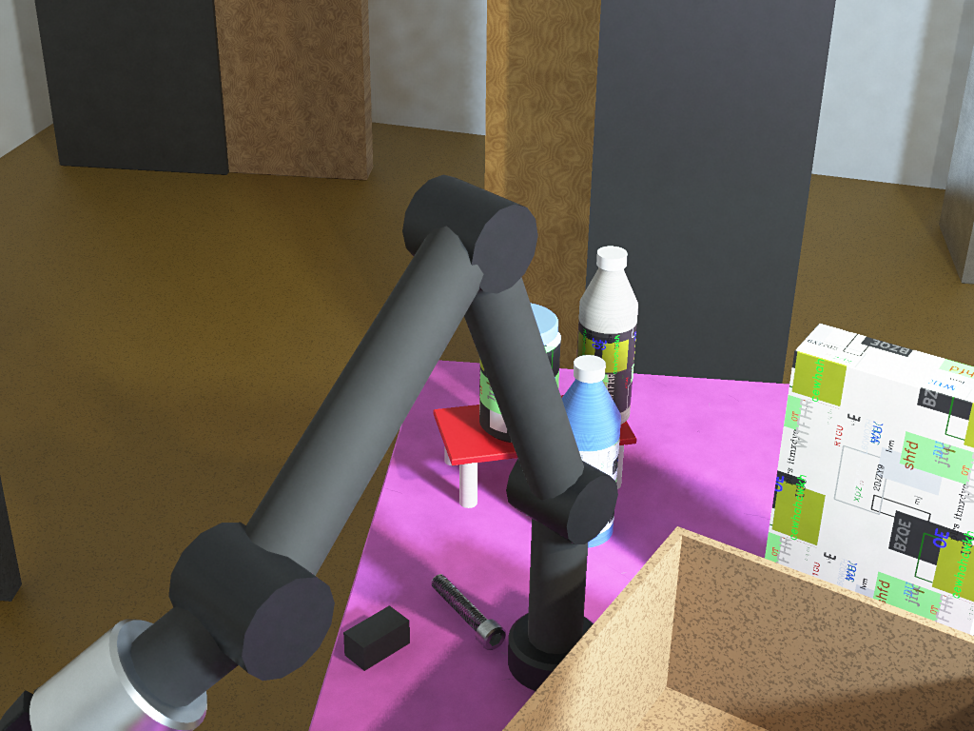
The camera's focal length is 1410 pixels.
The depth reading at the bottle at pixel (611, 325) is 1.42 m.
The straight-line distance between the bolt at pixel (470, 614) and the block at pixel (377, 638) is 0.09 m.
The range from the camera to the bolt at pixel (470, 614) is 1.29 m.
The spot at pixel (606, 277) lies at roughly 1.41 m from the camera.
